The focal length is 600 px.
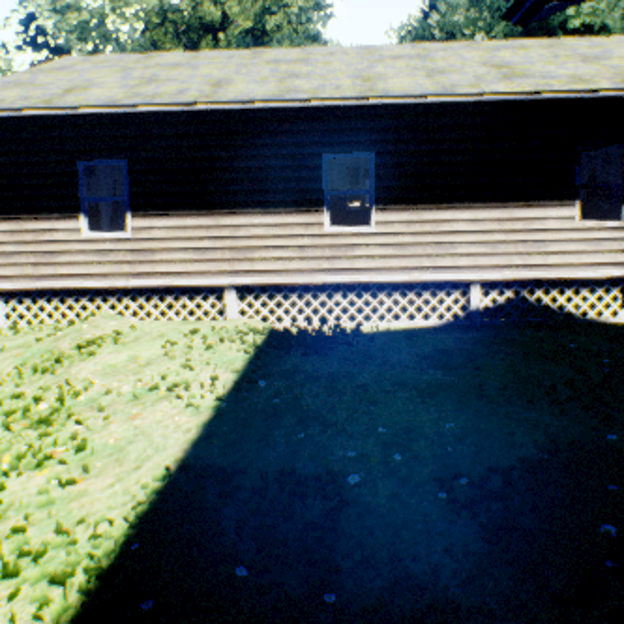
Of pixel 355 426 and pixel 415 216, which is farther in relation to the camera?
pixel 415 216

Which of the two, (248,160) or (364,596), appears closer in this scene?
(364,596)

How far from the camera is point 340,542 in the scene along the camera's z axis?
3879mm

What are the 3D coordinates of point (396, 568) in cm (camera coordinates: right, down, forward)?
(49, 143, 360)

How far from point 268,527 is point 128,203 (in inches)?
381

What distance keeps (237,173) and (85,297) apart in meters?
4.17

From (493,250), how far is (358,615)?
9666 mm

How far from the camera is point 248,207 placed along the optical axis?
476 inches

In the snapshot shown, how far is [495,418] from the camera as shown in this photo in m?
5.56

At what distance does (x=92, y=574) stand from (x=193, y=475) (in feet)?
4.08

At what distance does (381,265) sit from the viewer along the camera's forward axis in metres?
12.1

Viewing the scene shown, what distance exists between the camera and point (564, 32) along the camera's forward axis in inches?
2593

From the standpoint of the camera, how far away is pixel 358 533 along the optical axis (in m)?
3.96

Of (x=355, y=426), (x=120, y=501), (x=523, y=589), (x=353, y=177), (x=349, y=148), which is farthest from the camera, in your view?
(x=353, y=177)

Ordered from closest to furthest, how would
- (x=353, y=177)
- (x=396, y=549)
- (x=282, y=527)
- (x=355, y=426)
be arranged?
(x=396, y=549) < (x=282, y=527) < (x=355, y=426) < (x=353, y=177)

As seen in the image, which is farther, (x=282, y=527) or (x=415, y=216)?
(x=415, y=216)

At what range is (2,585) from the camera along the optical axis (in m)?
3.69

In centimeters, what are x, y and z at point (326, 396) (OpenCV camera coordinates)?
(17, 83, 635)

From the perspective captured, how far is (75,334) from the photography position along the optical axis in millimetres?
9500

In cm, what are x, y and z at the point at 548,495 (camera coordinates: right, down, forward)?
(159, 121, 413)

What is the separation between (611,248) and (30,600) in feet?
37.1

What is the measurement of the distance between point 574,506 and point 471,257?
27.6 feet

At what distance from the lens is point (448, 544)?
379cm
